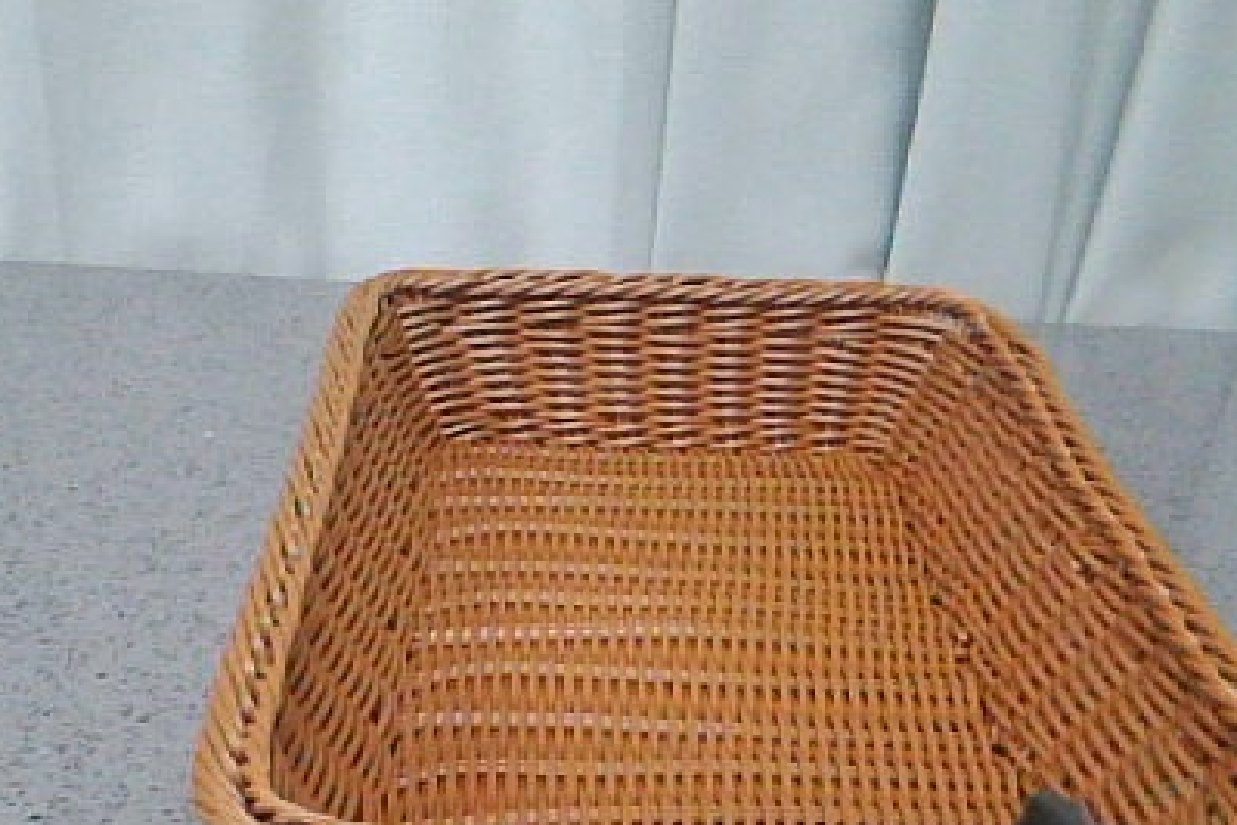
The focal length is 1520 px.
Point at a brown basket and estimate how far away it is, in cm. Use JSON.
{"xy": [686, 609], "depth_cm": 48.0}
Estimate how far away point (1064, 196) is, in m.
0.729
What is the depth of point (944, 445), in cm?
54.0
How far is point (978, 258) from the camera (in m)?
0.745
